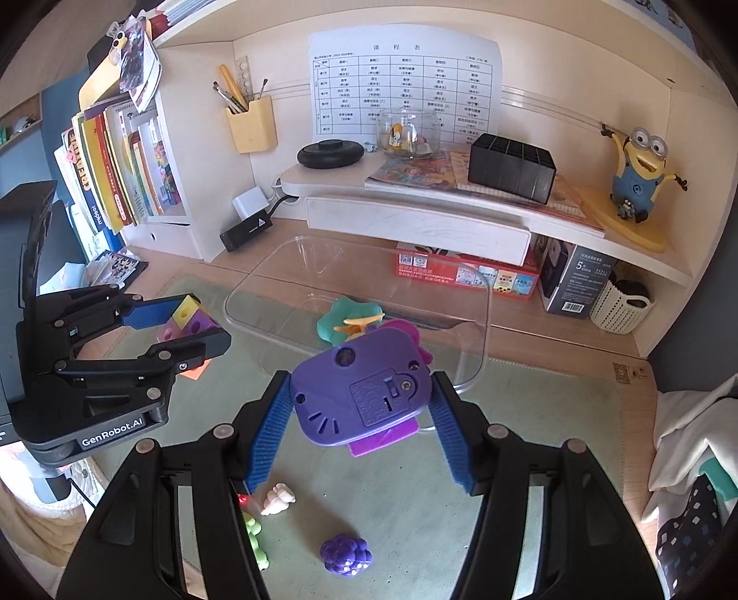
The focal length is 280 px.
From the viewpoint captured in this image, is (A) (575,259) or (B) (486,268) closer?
(A) (575,259)

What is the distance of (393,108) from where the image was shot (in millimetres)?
354

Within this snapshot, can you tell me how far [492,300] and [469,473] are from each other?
348mm

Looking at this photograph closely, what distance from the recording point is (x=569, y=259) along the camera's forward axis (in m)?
0.286

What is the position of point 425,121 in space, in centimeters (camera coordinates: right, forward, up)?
(7.9, 29.8, 22.4)

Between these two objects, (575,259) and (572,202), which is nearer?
(572,202)

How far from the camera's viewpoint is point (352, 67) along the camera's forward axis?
0.322 meters

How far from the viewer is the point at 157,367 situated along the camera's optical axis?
10.9 cm

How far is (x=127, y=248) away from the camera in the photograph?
0.563 meters

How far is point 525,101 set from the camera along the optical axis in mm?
273

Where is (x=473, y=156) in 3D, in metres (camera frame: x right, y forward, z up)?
(0.110, 0.238, 0.141)

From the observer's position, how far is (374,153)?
386 mm

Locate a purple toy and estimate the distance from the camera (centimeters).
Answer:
(364, 396), 10.3 centimeters

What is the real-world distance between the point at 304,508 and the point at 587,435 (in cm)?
30.2

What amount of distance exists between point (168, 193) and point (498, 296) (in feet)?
2.051

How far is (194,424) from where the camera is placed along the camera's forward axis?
24.8cm

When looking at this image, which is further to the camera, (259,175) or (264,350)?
(259,175)

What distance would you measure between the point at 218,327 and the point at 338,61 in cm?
41.9

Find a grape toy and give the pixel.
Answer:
[347, 553]
